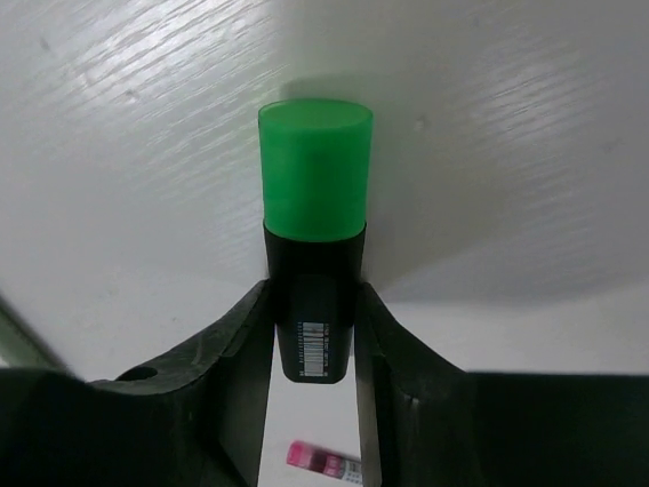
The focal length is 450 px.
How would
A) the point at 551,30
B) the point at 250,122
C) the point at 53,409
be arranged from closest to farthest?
the point at 53,409 → the point at 551,30 → the point at 250,122

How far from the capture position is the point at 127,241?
0.142 meters

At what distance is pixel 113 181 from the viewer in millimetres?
127

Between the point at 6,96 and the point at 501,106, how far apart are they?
0.400 ft

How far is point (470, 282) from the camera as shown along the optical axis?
0.456 feet

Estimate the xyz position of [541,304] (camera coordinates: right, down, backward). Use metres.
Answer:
(0.069, 0.020, -0.142)

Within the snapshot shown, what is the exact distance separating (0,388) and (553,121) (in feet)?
0.365

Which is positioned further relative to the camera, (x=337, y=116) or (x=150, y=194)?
(x=150, y=194)

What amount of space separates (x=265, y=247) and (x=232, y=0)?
0.225ft

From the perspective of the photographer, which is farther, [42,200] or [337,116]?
[42,200]

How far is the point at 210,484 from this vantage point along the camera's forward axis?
72 millimetres

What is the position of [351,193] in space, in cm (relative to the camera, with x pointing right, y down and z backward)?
(0.6, -1.2, -10.8)

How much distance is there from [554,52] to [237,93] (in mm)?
71

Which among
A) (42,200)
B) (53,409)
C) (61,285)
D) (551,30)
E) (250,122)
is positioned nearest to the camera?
(53,409)

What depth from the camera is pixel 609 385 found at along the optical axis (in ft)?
0.109

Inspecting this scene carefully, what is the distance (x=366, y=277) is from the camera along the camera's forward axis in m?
0.142

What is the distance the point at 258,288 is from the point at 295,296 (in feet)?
0.044

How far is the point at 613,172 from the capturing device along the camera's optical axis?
0.360 feet

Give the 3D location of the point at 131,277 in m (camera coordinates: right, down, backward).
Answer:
(-0.065, 0.011, -0.152)

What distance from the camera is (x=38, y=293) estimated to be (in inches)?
6.41

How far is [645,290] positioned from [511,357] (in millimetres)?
48

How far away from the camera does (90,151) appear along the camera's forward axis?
0.121 metres

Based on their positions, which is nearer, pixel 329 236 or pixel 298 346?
pixel 329 236
